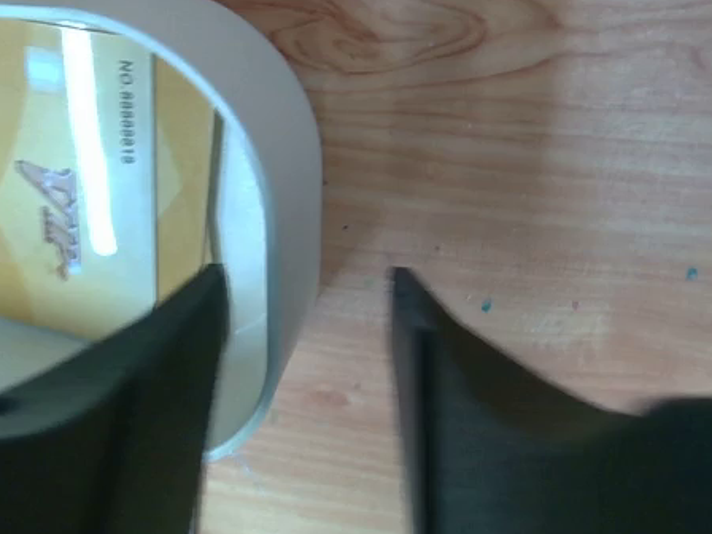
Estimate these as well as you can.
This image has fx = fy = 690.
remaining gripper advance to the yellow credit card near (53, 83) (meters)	0.040
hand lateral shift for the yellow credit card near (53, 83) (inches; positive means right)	-2.3
